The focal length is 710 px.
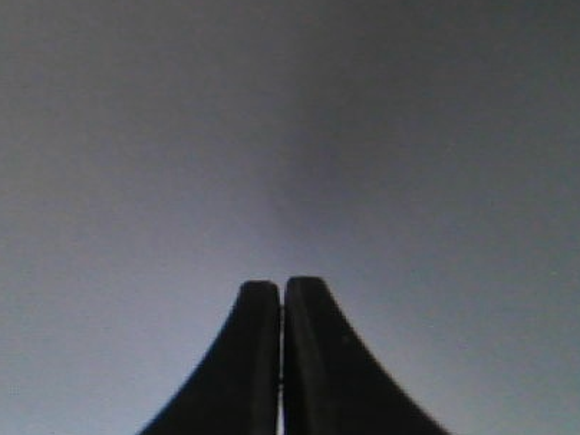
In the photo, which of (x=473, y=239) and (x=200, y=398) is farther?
(x=473, y=239)

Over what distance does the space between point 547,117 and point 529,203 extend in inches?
0.83

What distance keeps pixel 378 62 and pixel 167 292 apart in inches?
3.18

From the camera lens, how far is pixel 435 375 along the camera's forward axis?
0.605 ft

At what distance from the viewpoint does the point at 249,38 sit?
116 mm

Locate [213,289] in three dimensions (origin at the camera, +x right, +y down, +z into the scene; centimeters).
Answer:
(-1.8, 1.7, 16.8)

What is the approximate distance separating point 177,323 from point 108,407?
5.3cm

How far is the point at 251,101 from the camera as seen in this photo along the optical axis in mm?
125

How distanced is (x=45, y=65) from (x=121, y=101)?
1.4 cm

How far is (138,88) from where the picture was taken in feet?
0.407

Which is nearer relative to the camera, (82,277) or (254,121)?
(254,121)

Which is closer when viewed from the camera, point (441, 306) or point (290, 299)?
point (290, 299)

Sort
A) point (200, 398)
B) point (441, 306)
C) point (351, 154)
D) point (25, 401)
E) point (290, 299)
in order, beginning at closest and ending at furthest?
1. point (200, 398)
2. point (290, 299)
3. point (351, 154)
4. point (441, 306)
5. point (25, 401)

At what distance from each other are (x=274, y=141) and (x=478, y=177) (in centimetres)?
3.9

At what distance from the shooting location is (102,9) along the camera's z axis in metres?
0.113

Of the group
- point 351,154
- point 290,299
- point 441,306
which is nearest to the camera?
point 290,299

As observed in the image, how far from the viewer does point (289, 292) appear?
0.118m

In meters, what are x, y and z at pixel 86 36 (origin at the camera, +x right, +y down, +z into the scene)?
(-0.034, -0.031, 0.117)

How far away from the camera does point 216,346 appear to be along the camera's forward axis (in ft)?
0.303

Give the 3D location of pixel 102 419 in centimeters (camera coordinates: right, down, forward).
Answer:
(-5.8, 6.2, 22.2)

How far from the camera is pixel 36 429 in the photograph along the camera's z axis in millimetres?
228

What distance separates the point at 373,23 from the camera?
0.368ft

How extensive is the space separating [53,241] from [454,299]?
0.090m
